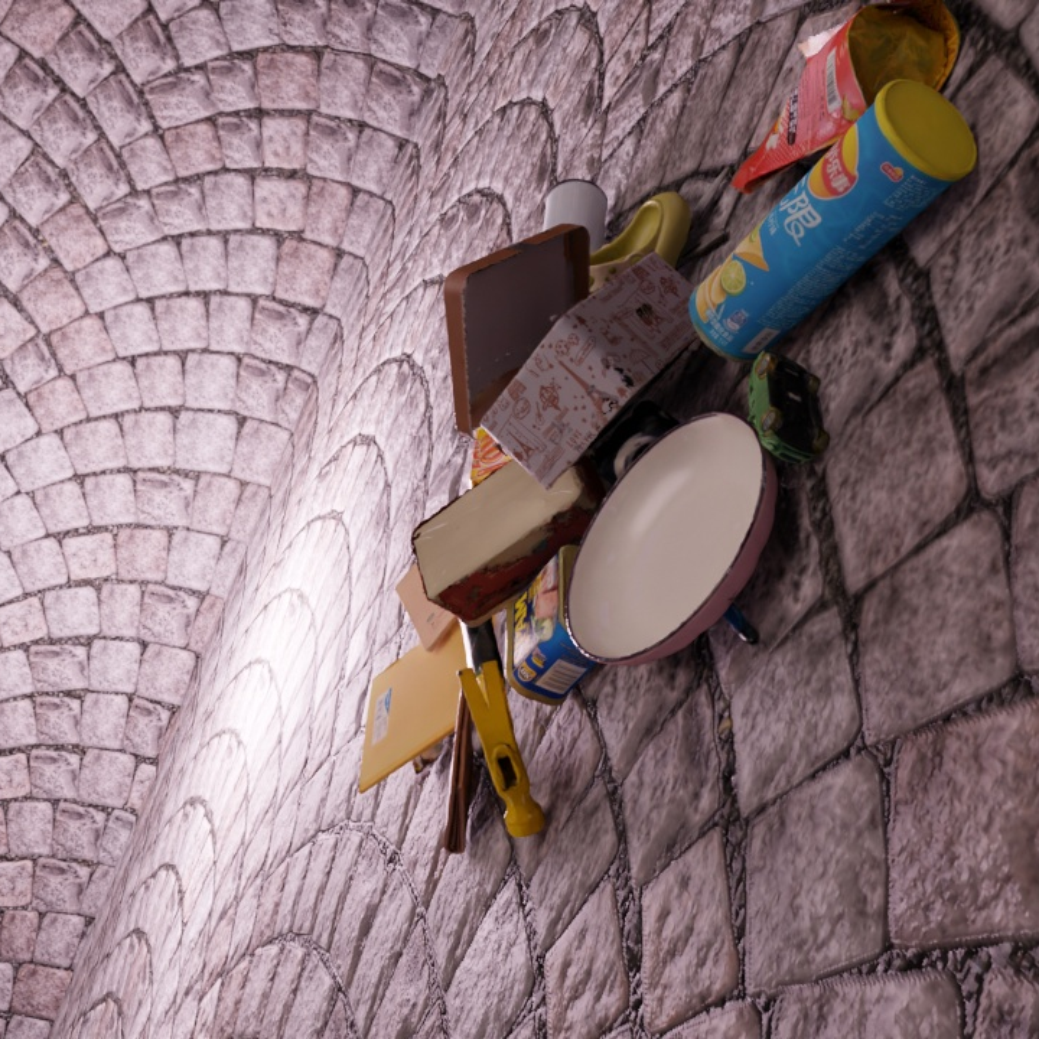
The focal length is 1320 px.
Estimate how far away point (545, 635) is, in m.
1.020
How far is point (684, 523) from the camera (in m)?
0.877
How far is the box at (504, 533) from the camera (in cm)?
109.8
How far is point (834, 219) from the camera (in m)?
0.820
